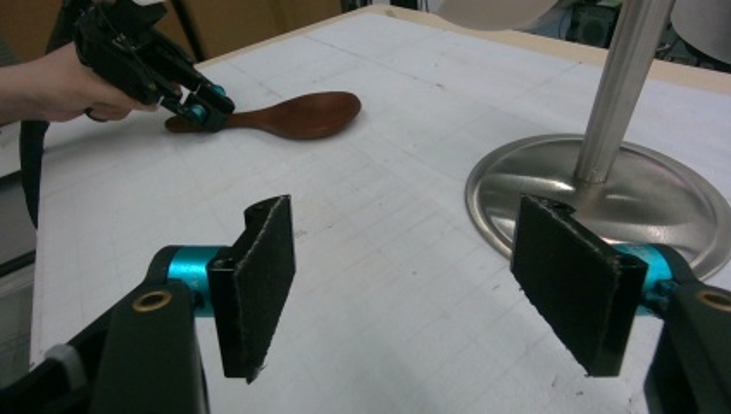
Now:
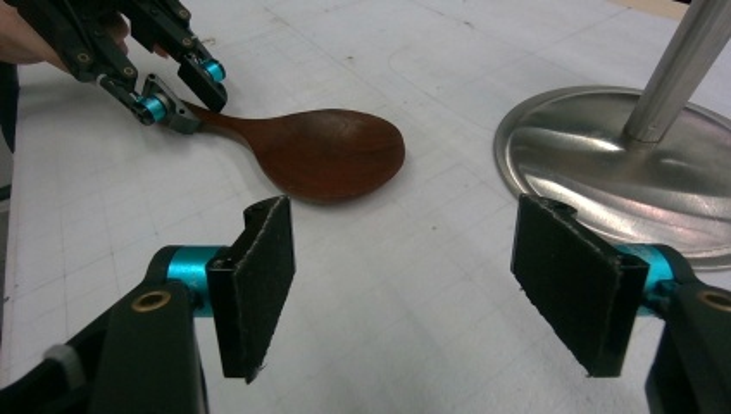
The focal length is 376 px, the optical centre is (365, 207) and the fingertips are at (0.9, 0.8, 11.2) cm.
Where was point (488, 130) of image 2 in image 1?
[460, 181]
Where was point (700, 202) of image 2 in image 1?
[648, 231]
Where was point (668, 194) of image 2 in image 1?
[617, 226]
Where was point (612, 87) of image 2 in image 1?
[569, 134]
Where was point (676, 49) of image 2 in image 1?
[606, 91]
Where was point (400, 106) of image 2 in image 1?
[382, 164]
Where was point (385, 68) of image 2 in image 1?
[367, 130]
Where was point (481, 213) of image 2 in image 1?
[456, 256]
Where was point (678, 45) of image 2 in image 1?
[607, 87]
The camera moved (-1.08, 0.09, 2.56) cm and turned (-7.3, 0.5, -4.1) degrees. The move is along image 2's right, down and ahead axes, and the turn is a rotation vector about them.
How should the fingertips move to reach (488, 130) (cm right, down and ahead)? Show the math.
In image 1: (460, 181)
Lens distortion: small
With the camera's turn undone = (460, 181) rotated by (7.3, -0.5, 4.1) degrees = (461, 139)
Disparity in x = 461 - 488 = -27 px
Pixels from centre = 461 - 365 = 96 px
Depth = (focal length × move right - pixels from centre × move ahead) / disparity = (376 × (-1.08) - 96 × 2.56) / (-27) = (-406.08 - 245.76) / (-27) = -651.84 / (-27) = 24.1 cm
Right of the camera = (x - centre x) × depth / focal length = (488 - 365) × 24.1 / 376 = 7.9 cm
Down from the camera = (y - centre y) × depth / focal length = (130 - 207) × 24.1 / 376 = -4.9 cm
Offset = (right, down, depth) - fingertips = (7.9, -4.9, 24.1) - (0.9, 0.8, 11.2) = (7.0, -5.7, 12.9) cm
Between the fingers? no
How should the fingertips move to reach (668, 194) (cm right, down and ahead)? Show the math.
In image 1: (617, 226)
Lens distortion: small
With the camera's turn undone = (617, 226) rotated by (7.3, -0.5, 4.1) degrees = (612, 196)
Disparity in x = 612 - 668 = -56 px
Pixels from centre = 612 - 365 = 247 px
Depth = (focal length × move right - pixels from centre × move ahead) / disparity = (376 × (-1.08) - 247 × 2.56) / (-56) = (-406.08 - 632.32) / (-56) = -1038.4 / (-56) = 18.5 cm
Right of the camera ≈ 15.1 cm
Down from the camera ≈ -0.7 cm
Offset = (right, down, depth) - fingertips = (15.1, -0.7, 18.5) - (0.9, 0.8, 11.2) = (14.2, -1.5, 7.3) cm
Between the fingers? no
